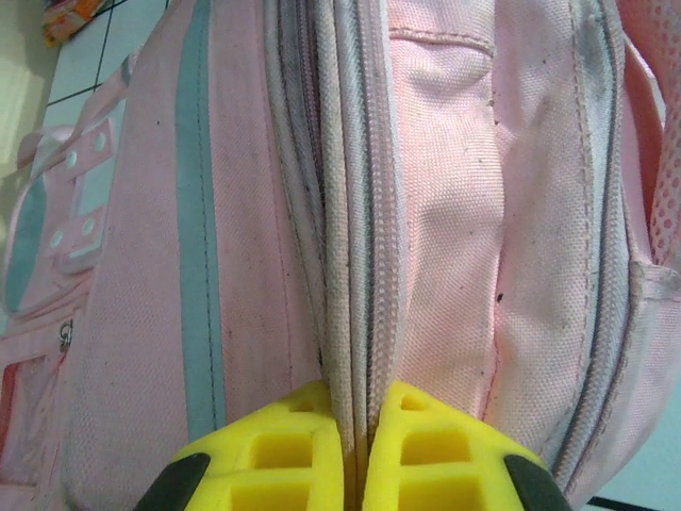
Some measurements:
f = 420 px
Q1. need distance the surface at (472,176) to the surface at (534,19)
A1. Approximately 5.1cm.

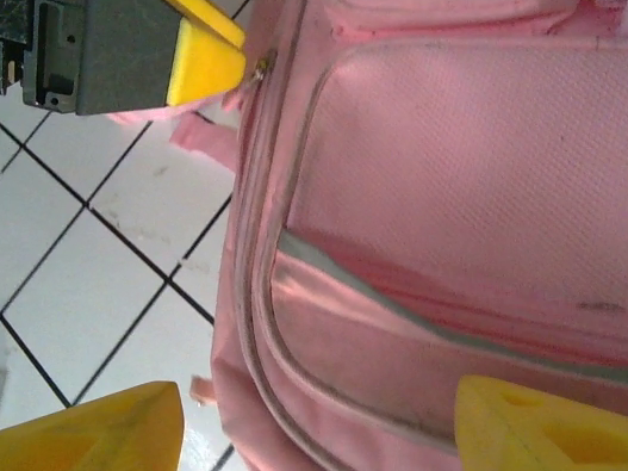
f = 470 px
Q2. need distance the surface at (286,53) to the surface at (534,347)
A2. Approximately 16.2cm.

